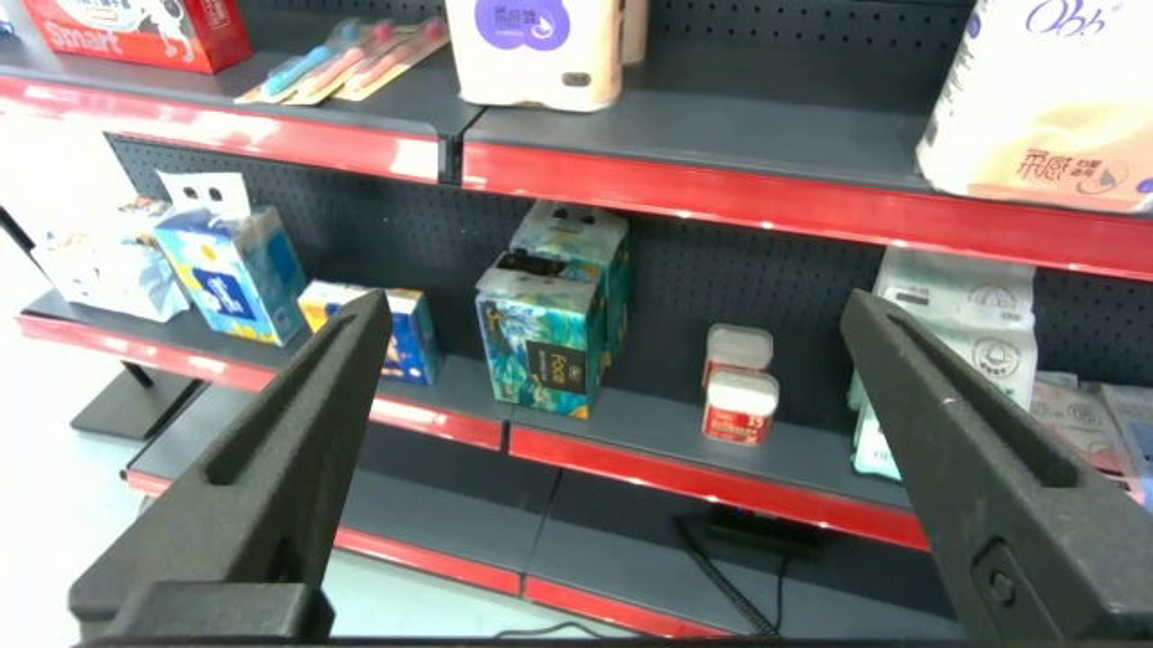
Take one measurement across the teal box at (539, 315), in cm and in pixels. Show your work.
Physical size ≈ 19.2 cm
Edges: (531, 406), (545, 259)
Size in the image = sqrt((545 - 531)^2 + (406 - 259)^2) = 148 px
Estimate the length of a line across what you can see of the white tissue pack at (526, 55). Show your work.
Physical size ≈ 15.0 cm
Edges: (454, 55), (620, 55)
Size in the image = 620 - 454 = 166 px
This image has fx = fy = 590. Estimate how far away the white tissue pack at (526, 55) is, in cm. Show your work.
Depth = focal length * physical size / size in the image = 590 * 15.0 / 166 = 53.3 cm
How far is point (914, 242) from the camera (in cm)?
44.1
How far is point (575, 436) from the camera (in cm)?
73.9
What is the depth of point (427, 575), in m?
1.02
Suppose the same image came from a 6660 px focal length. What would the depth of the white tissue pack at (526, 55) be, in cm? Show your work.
Depth = focal length * physical size / size in the image = 6660 * 15.0 / 166 = 601.8 cm
